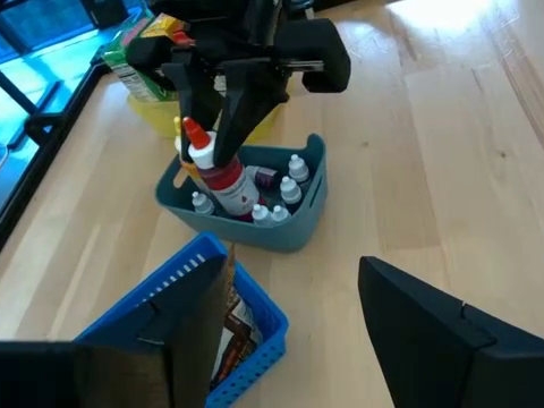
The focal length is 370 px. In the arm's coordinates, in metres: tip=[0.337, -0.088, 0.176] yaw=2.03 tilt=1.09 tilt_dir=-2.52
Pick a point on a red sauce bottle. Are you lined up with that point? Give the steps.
Red sauce bottle: pixel (221, 176)
Where the gripper would land if lowered straight down: below the picture
Gap right in the picture ≈ -0.070 m
Gap up in the picture ≈ 0.154 m
Picture right, in the arm's axes = (cos(yaw), sin(yaw)) = (cos(2.03), sin(2.03)) = (-0.443, 0.896)
Picture up, in the arm's axes = (-sin(yaw), cos(yaw)) = (-0.896, -0.443)
Move = gap right × picture right + gap up × picture up = -0.070 × (-0.443, 0.896) + 0.154 × (-0.896, -0.443) = (-0.107, -0.131) m
New position = tip + move = (0.337, -0.088) + (-0.107, -0.131) = (0.230, -0.219) m
Distance to move = √((-0.107)² + (-0.131)²) = 0.169 m
Lined up (within 0.02 m)? 0.169 ≥ 0.02, so no
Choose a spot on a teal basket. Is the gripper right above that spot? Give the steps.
Teal basket: pixel (303, 222)
Where the gripper would land if lowered straight down: below the picture
Gap right in the picture ≈ -0.017 m
Gap up in the picture ≈ 0.132 m
Picture right, in the arm's axes = (cos(yaw), sin(yaw)) = (cos(2.03), sin(2.03)) = (-0.443, 0.896)
Picture up, in the arm's axes = (-sin(yaw), cos(yaw)) = (-0.896, -0.443)
Move = gap right × picture right + gap up × picture up = -0.017 × (-0.443, 0.896) + 0.132 × (-0.896, -0.443) = (-0.111, -0.074) m
New position = tip + move = (0.337, -0.088) + (-0.111, -0.074) = (0.226, -0.162) m
Distance to move = √((-0.111)² + (-0.074)²) = 0.133 m
Lined up (within 0.02 m)? 0.133 ≥ 0.02, so no
